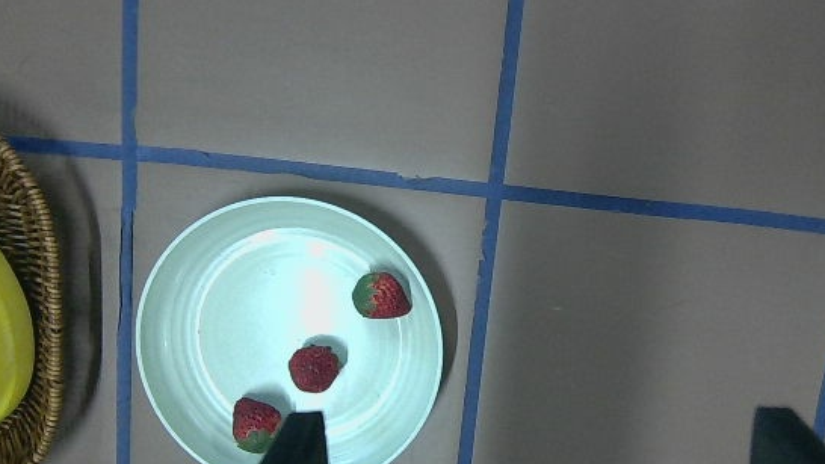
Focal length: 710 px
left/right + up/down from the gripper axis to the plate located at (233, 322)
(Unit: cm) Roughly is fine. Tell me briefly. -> It's 19cm left and 7cm down.
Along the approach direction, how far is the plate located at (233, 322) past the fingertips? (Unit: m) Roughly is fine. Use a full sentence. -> The forward offset of the plate located at (233, 322) from the gripper's fingertips along the approach axis is 0.30m.
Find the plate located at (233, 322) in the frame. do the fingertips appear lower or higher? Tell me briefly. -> The fingertips are lower in the frame.
